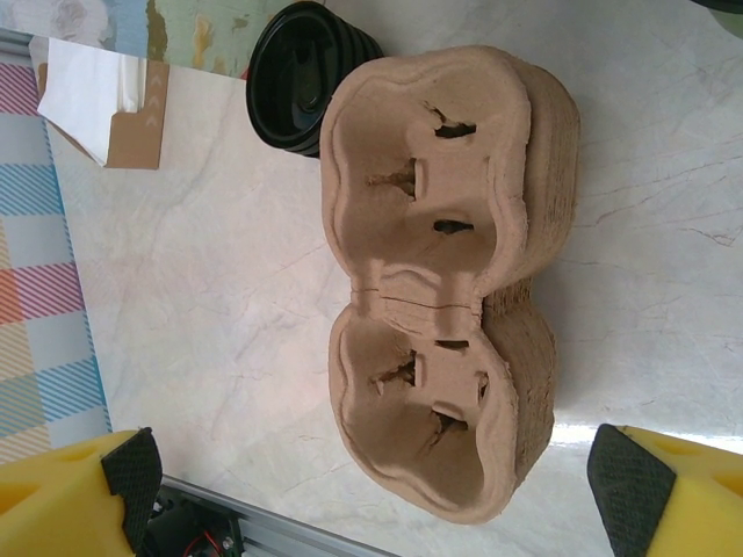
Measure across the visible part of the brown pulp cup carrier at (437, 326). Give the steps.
True size ≈ 20.8 cm
Edges: (426, 510), (456, 48)
Size in pixels = √((456 − 426)² + (510 − 48)²) = 463 px
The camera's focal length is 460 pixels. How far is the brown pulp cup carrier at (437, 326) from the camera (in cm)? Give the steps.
Depth = focal length × true size ÷ size in pixels = 460 × 20.8 ÷ 463 = 20.7 cm
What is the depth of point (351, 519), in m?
0.407
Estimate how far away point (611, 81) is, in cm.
22.8
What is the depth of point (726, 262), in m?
0.210
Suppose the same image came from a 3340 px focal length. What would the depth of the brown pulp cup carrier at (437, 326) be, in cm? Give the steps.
Depth = focal length × true size ÷ size in pixels = 3340 × 20.8 ÷ 463 = 150.0 cm
